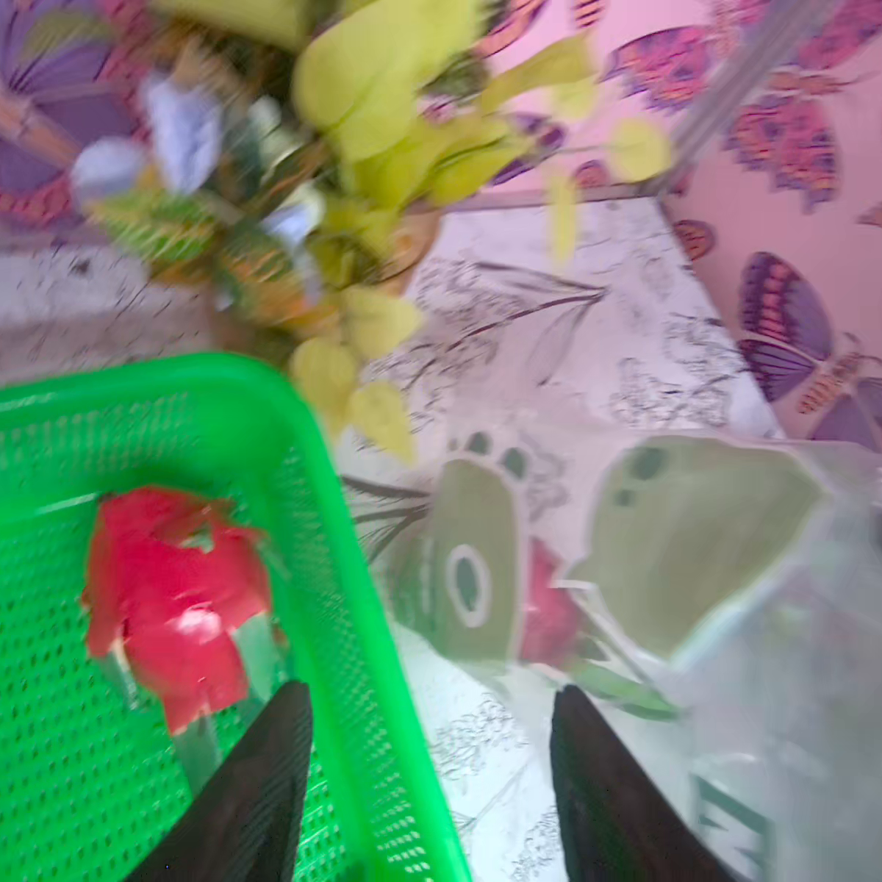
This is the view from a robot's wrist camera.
1. Is 'go left' good advice for getting the gripper to the glossy red dragon fruit located at (x=179, y=603), judging by the camera view?
Yes.
2. If this image were spun half a turn, would the gripper appear right of the glossy red dragon fruit located at (x=179, y=603)?
No.
